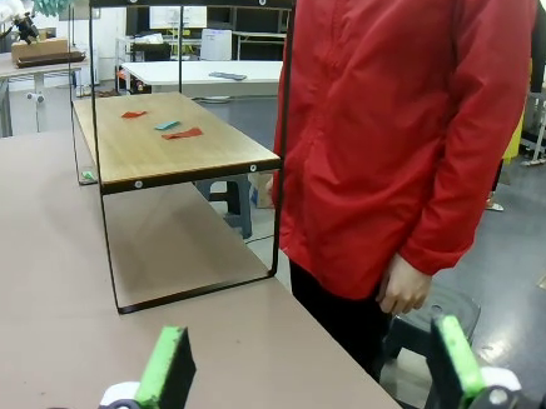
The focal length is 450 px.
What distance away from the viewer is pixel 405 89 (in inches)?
21.04

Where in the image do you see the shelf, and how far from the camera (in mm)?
[165,143], 539 mm

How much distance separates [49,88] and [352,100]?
2188mm

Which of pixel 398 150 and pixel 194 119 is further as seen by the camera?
pixel 194 119

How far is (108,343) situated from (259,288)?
0.662ft

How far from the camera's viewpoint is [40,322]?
46.0 centimetres

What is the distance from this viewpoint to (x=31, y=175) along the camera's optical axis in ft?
2.712

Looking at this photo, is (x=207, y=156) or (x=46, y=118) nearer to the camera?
(x=207, y=156)

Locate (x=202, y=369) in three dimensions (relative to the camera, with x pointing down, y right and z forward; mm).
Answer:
(165, -72, 426)

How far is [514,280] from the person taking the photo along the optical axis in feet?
6.765

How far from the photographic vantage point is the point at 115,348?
0.439 meters

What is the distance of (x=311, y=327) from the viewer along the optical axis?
494 millimetres

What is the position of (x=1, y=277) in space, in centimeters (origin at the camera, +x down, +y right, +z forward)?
(9.6, -36.3, 52.2)

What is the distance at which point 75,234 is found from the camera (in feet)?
2.100

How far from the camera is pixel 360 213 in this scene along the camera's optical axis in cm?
59.7

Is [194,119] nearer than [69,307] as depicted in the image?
No

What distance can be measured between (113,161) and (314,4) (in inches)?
15.02

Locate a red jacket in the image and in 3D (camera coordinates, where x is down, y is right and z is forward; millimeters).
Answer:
(403, 79), at (-156, 162, 529)

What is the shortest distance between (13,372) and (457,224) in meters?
0.534
